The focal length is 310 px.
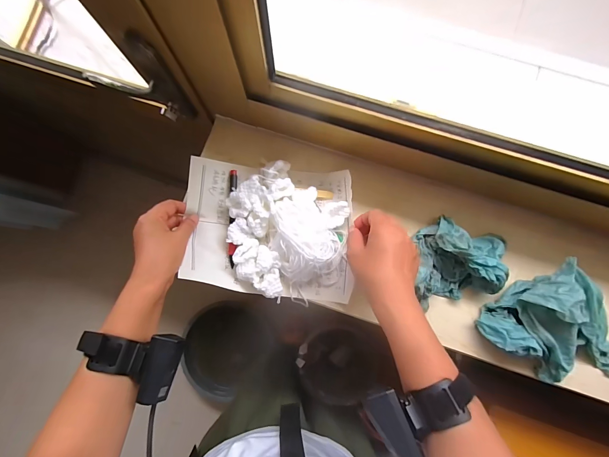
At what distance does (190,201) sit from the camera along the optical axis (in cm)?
41.9

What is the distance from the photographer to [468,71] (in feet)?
1.729

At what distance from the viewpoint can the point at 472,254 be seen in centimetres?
40.1

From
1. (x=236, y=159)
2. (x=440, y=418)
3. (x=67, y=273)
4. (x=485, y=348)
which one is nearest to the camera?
(x=440, y=418)

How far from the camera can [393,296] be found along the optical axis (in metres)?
0.325

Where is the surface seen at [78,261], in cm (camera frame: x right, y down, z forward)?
(-114.1, 16.6, 146.1)

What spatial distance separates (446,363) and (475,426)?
5.4 centimetres

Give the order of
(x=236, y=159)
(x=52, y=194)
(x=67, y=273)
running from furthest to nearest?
(x=67, y=273) > (x=52, y=194) > (x=236, y=159)

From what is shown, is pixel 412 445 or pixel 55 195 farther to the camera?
pixel 55 195

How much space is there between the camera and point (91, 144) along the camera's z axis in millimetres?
1276

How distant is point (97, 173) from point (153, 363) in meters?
1.378

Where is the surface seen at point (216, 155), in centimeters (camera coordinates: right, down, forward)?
(-14.4, -11.7, 48.7)

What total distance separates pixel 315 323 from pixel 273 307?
19.2 centimetres

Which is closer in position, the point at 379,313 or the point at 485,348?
the point at 379,313

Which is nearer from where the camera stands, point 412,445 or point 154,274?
point 412,445

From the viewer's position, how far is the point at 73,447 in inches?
10.42

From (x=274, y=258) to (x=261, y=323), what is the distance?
2.965 ft

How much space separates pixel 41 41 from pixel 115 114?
67.5cm

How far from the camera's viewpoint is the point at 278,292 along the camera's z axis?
0.419 m

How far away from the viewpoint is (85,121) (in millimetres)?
1231

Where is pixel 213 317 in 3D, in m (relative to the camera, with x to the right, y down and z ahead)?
(-0.374, 0.365, 1.215)

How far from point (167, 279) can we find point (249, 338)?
0.962m

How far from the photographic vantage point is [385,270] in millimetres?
337
